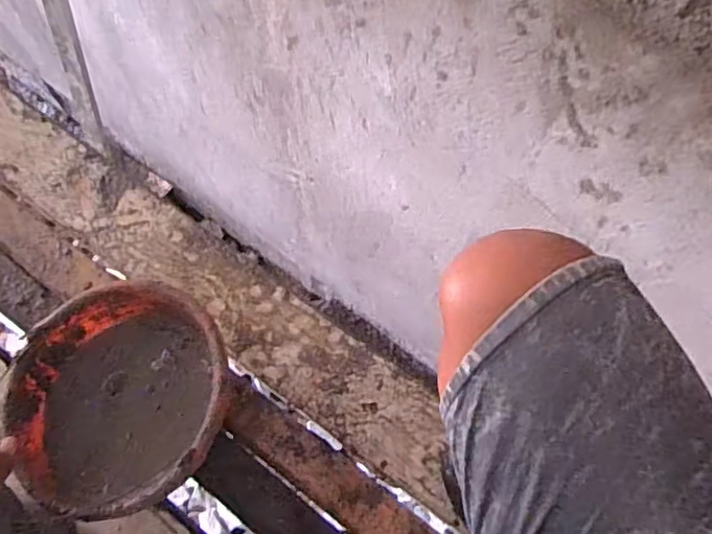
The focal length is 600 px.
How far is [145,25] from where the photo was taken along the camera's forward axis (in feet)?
5.084

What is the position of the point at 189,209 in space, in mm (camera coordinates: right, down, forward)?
(-767, -261, 2742)

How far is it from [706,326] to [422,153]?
1.897 feet

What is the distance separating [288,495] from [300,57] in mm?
819

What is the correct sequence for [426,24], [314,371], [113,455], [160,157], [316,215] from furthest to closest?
1. [160,157]
2. [316,215]
3. [426,24]
4. [314,371]
5. [113,455]

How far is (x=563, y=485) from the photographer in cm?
38.9

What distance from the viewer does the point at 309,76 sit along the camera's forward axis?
1.210 m

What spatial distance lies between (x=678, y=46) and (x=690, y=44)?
0.041 feet

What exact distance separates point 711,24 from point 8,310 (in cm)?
89.4

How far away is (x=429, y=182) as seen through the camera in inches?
49.55

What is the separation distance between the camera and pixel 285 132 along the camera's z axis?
1476 millimetres

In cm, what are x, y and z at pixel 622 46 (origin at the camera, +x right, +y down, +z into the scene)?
(29.5, -24.4, 71.2)

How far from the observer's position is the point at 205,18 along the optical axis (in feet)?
4.275

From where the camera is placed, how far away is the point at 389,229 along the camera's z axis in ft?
5.159

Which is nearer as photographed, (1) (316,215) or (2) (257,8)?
(2) (257,8)

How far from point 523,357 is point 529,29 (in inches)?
21.34

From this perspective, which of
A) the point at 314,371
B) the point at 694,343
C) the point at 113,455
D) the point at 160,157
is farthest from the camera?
the point at 160,157

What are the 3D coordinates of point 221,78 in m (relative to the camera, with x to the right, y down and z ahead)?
(-0.335, -0.460, 1.495)

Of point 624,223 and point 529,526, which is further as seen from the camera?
point 624,223

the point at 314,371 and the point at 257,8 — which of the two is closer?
the point at 314,371

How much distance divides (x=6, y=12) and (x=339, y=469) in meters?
2.328

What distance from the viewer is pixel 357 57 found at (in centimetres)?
106.9

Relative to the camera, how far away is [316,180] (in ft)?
5.254
